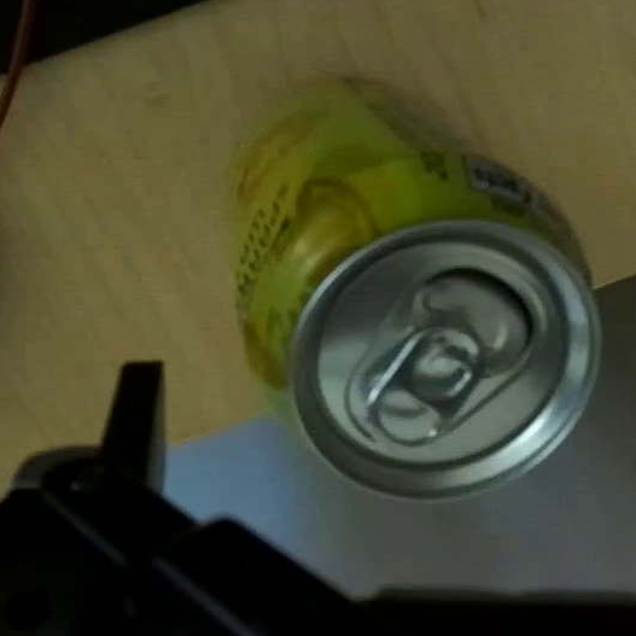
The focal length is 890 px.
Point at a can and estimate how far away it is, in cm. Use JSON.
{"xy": [418, 311], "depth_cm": 14.1}
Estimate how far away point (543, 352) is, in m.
0.145
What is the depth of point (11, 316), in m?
0.268
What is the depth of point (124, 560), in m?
0.097
